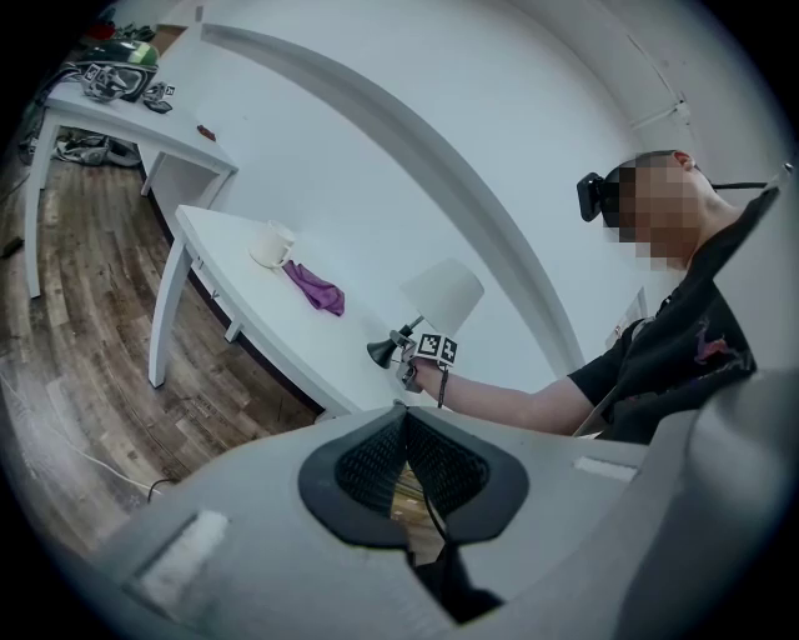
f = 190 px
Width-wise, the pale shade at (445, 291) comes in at 0.166 meters.
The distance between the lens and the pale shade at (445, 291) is 0.459 meters.
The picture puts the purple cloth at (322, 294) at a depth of 0.512 meters.
